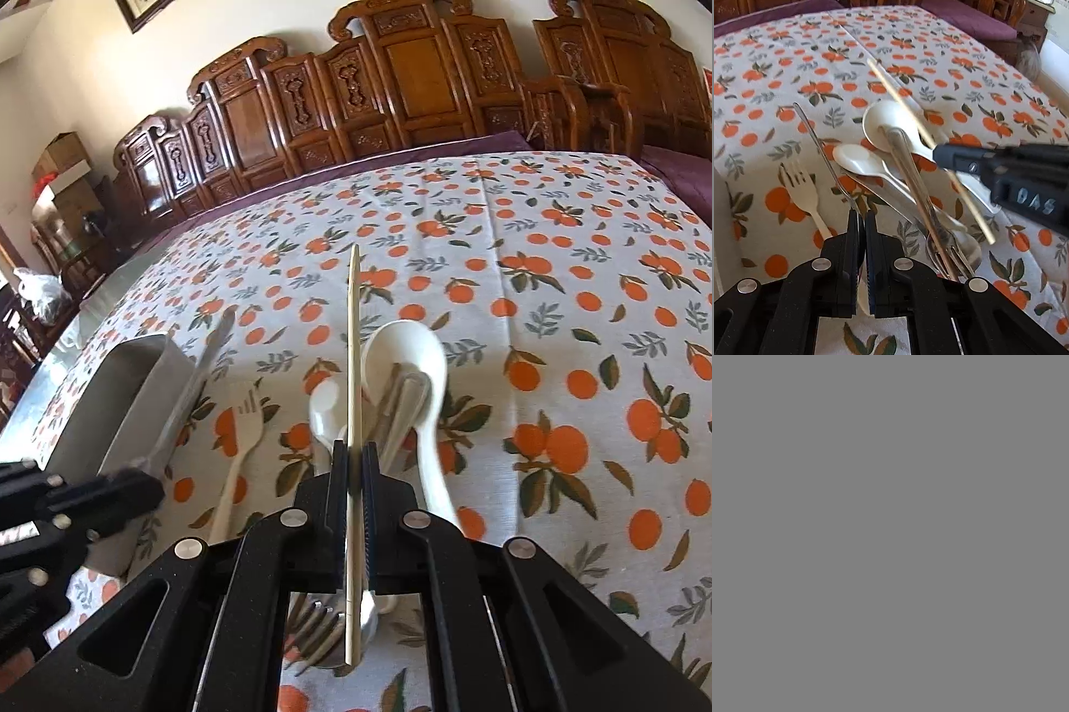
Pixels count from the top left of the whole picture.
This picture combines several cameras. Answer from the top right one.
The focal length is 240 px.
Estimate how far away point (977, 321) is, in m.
0.052
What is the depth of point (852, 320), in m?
0.151
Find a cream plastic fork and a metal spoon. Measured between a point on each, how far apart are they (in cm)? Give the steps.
Cream plastic fork: at (800, 181), depth ≈ 22.8 cm
Metal spoon: at (820, 146), depth ≈ 25.6 cm
Gap across the image ≈ 3.8 cm
Depth gap = 25.6 - 22.8 = 2.8 cm
Straight-line distance = sqrt(gap across the image^2 + depth gap^2) = sqrt(3.8^2 + 2.8^2) = 4.7 cm
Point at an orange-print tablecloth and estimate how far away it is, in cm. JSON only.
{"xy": [738, 96], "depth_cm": 31.3}
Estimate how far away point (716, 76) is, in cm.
35.2
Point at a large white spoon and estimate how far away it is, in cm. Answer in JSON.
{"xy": [887, 123], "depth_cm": 26.2}
